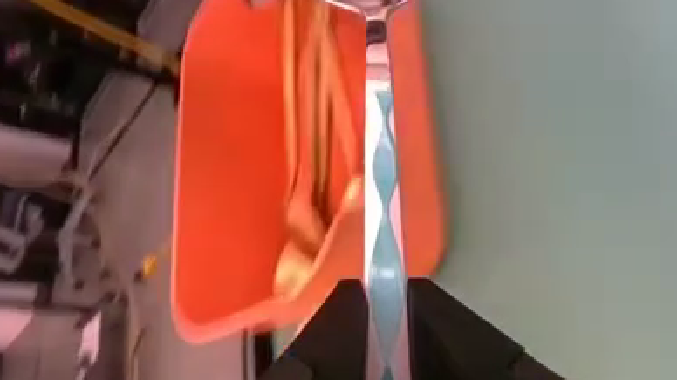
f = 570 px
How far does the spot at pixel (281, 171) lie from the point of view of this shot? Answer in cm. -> I'd estimate 36.7 cm.
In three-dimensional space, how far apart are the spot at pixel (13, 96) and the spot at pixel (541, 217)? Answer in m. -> Approximately 2.522 m.
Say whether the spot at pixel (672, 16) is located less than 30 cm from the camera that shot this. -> Yes.
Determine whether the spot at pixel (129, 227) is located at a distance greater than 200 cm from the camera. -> Yes.
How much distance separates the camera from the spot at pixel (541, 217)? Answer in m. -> 0.225 m from the camera.
